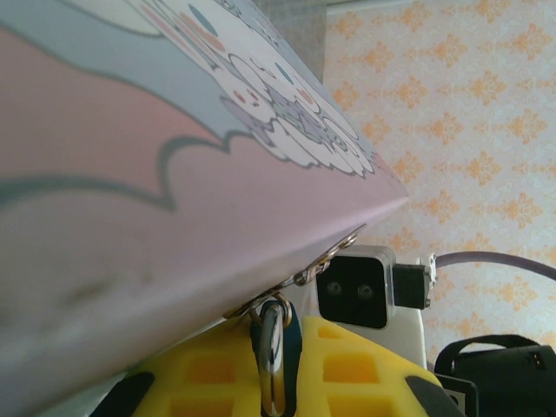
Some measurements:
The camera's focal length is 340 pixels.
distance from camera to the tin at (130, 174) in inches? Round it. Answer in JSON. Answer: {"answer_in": 2}
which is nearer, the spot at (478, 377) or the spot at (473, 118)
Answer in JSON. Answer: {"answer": "spot at (478, 377)"}
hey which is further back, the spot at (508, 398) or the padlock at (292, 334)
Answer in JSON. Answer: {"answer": "spot at (508, 398)"}
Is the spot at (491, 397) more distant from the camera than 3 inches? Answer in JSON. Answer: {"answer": true}
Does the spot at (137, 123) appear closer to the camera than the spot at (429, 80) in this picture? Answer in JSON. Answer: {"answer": true}
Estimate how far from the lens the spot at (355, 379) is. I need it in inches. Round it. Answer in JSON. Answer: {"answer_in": 3}
